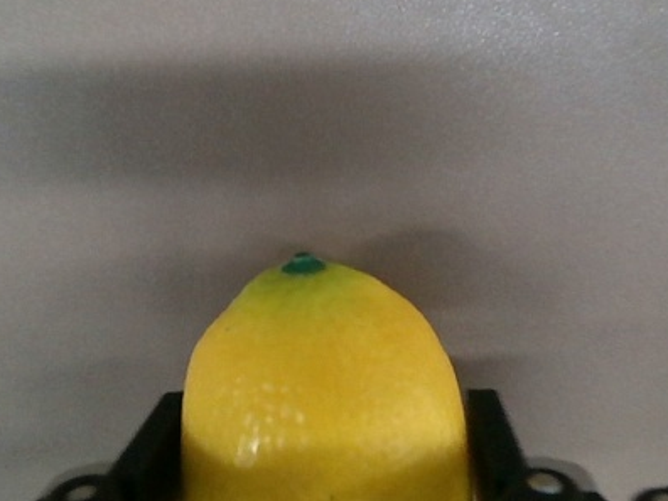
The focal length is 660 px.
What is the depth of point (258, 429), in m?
0.110
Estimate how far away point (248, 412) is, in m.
0.112
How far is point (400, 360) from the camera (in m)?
0.119
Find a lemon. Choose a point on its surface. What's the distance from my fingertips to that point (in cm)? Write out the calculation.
Where the fingertips would meet: at (330, 417), depth ~ 16.4 cm
Lemon: at (326, 473), depth ~ 10.7 cm
Forward = object depth - fingertip depth = 10.7 - 16.4 = -5.7 cm
Right of the fingertips ~ 0.3 cm
Down from the fingertips ~ -1.1 cm
Total distance = sqrt(forward**2 + right**2 + down**2) = sqrt((-5.7)**2 + 0.3**2 + (-1.1)**2) = 5.8 cm
